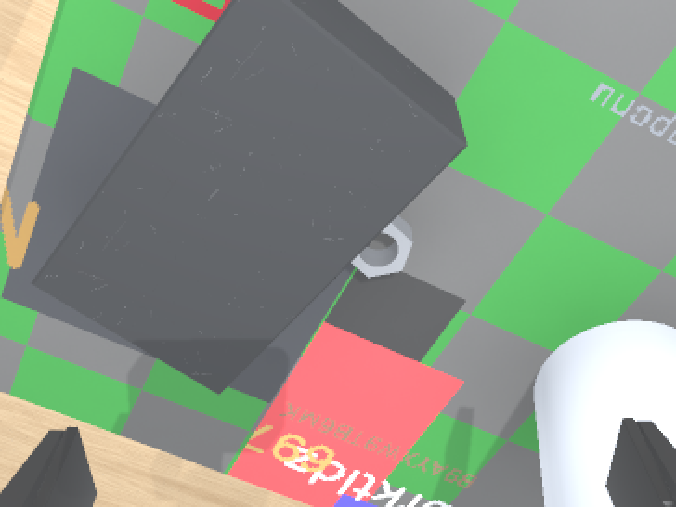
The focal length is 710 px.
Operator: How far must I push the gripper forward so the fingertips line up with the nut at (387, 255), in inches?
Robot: Approx. 2.8 in.
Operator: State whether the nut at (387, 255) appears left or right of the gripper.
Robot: Right.
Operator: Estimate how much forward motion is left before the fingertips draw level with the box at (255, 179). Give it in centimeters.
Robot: Approx. 4.6 cm.
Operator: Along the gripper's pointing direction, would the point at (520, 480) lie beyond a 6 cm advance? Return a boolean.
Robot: True
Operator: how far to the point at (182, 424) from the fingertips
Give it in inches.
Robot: Approx. 4.7 in.
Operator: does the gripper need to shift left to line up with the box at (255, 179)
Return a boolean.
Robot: True
